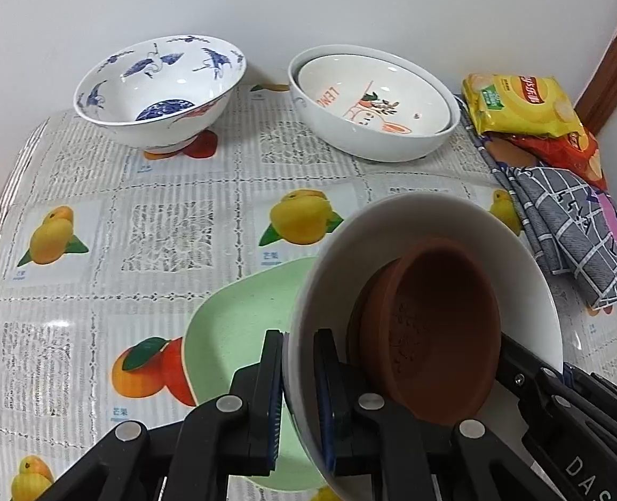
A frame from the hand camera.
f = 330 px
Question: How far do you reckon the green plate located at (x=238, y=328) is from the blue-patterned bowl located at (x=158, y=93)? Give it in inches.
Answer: 11.7 in

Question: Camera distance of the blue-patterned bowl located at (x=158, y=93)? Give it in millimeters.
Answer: 333 mm

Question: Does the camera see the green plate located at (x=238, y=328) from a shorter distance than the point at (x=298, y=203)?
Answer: Yes

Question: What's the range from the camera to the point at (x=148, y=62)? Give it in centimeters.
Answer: 31.4 cm

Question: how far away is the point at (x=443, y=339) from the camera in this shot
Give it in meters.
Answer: 0.127 m

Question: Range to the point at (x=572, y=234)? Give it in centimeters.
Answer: 27.0 cm

